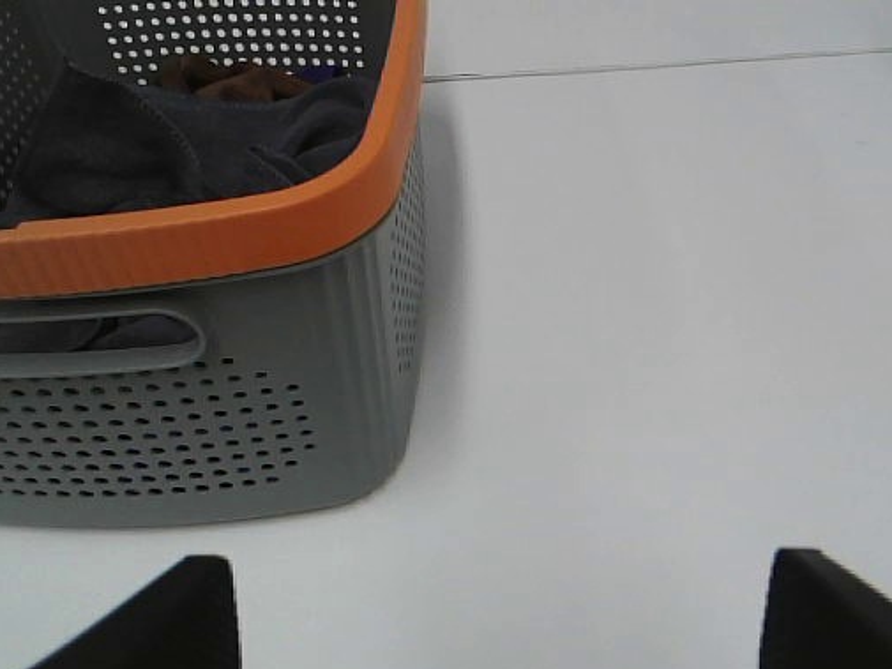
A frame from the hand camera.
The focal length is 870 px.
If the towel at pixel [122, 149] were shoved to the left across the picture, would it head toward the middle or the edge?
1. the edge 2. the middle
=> 1.
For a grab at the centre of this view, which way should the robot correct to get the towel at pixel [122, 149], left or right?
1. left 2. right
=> 1.
